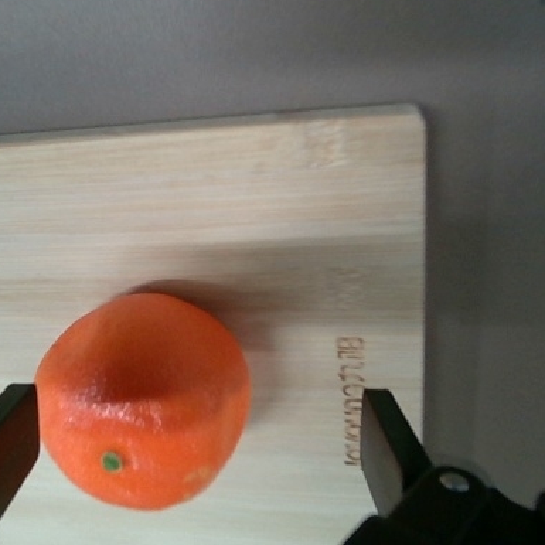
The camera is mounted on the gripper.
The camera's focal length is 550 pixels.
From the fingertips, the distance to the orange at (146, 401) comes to 1.8 cm.
